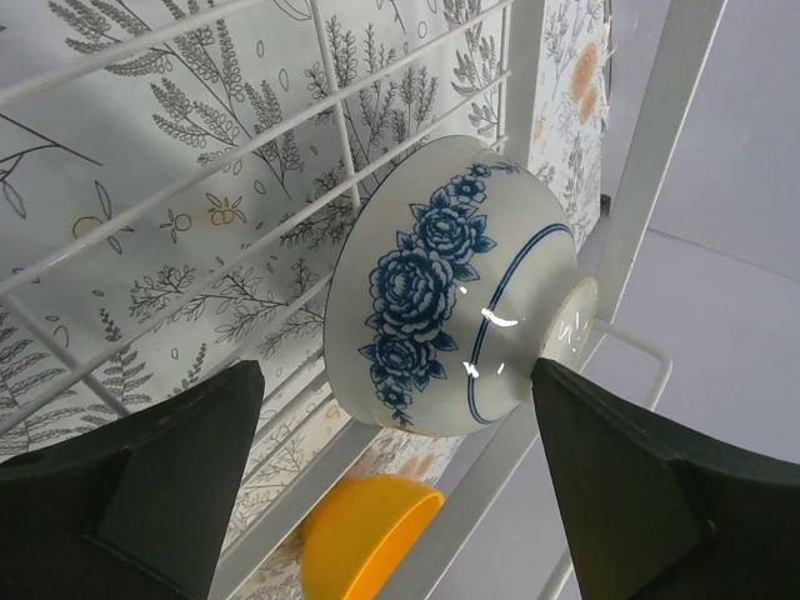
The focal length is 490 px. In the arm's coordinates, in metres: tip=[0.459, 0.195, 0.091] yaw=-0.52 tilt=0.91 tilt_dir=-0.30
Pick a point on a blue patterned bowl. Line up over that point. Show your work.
Blue patterned bowl: at (459, 286)
Where the gripper would land: (395, 368)
Offset right in the picture ≈ 0.014 m
Offset up in the picture ≈ 0.029 m
Picture right, in the arm's axes = (cos(yaw), sin(yaw)) = (cos(-0.52), sin(-0.52)) = (0.868, -0.497)
Picture up, in the arm's axes = (-sin(yaw), cos(yaw)) = (0.497, 0.868)
Move = offset right × picture right + offset up × picture up = 0.014 × (0.868, -0.497) + 0.029 × (0.497, 0.868) = (0.027, 0.018) m
Goal = tip + move = (0.459, 0.195) + (0.027, 0.018) = (0.486, 0.213) m
Length of the move = √(0.027² + 0.018²) = 0.032 m
Lined up before moving (within 0.02 m)? 0.032 ≥ 0.02, so no
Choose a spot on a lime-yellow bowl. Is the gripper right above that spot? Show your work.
Lime-yellow bowl: at (365, 525)
Where the gripper would land: (395, 368)
Offset right in the picture ≈ 0.013 m (measured in the arm's xy plane; from this camera angle, the point appears left of the landing spot)
Offset up in the picture ≈ -0.169 m
Picture right, in the arm's axes = (cos(yaw), sin(yaw)) = (cos(-0.52), sin(-0.52)) = (0.868, -0.497)
Picture up, in the arm's axes = (-sin(yaw), cos(yaw)) = (0.497, 0.868)
Move = offset right × picture right + offset up × picture up = 0.013 × (0.868, -0.497) + (-0.169) × (0.497, 0.868) = (-0.073, -0.153) m
Goal = tip + move = (0.459, 0.195) + (-0.073, -0.153) = (0.386, 0.042) m
Length of the move = √((-0.073)² + (-0.153)²) = 0.170 m
Lined up (within 0.02 m)? 0.170 ≥ 0.02, so no
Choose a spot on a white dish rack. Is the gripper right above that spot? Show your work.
White dish rack: at (690, 28)
Where the gripper would land: (395, 368)
Offset right in the picture ≈ 0.092 m
Offset up in the picture ≈ 0.083 m
Picture right, in the arm's axes = (cos(yaw), sin(yaw)) = (cos(-0.52), sin(-0.52)) = (0.868, -0.497)
Picture up, in the arm's axes = (-sin(yaw), cos(yaw)) = (0.497, 0.868)
Move = offset right × picture right + offset up × picture up = 0.092 × (0.868, -0.497) + 0.083 × (0.497, 0.868) = (0.121, 0.026) m
Goal = tip + move = (0.459, 0.195) + (0.121, 0.026) = (0.580, 0.221) m
Length of the move = √(0.121² + 0.026²) = 0.124 m
Lined up (within 0.02 m)? 0.124 ≥ 0.02, so no
